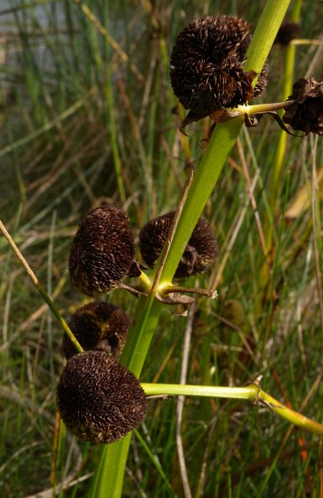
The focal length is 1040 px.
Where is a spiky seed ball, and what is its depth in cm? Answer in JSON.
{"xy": [212, 64], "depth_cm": 21.0}
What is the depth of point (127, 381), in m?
0.217
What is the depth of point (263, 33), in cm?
20.9
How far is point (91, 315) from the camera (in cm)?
24.5
